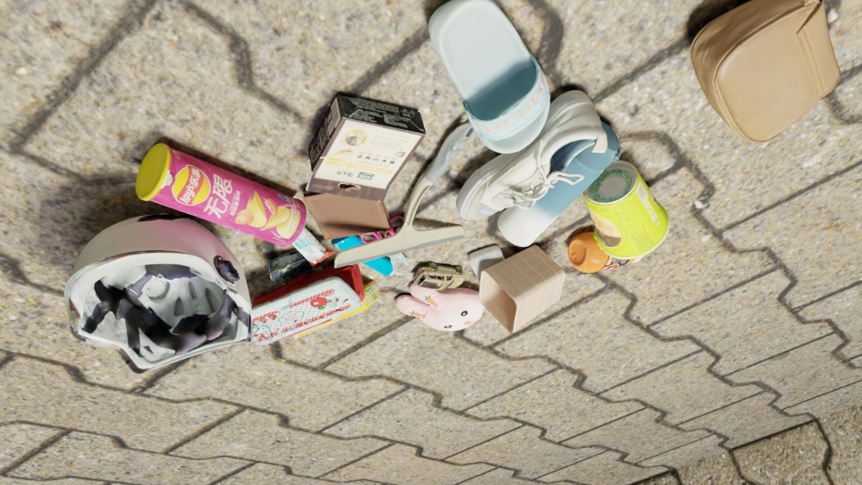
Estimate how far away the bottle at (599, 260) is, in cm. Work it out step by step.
Edge pixels: (568, 241), (634, 260)
Physical size across the view: about 11.4 cm
Size in the image = sqrt((634 - 568)^2 + (260 - 241)^2) = 69 px
Focal length: about 760 px
Distance = focal length * physical size / size in the image = 760 * 11.4 / 69 = 125.6 cm
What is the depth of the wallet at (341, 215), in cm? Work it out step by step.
Edge pixels: (308, 210), (388, 215)
Physical size across the view: about 11.2 cm
Size in the image = sqrt((388 - 308)^2 + (215 - 210)^2) = 80 px
Distance = focal length * physical size / size in the image = 760 * 11.2 / 80 = 106.4 cm
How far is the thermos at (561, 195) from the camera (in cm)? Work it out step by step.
Edge pixels: (503, 237), (613, 130)
Physical size across the view: about 21.6 cm
Size in the image = sqrt((613 - 503)^2 + (237 - 130)^2) = 153 px
Distance = focal length * physical size / size in the image = 760 * 21.6 / 153 = 107.3 cm
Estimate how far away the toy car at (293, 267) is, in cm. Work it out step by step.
Edge pixels: (271, 280), (311, 263)
Physical size across the view: about 6.6 cm
Size in the image = sqrt((311 - 271)^2 + (280 - 263)^2) = 43 px
Distance = focal length * physical size / size in the image = 760 * 6.6 / 43 = 116.7 cm
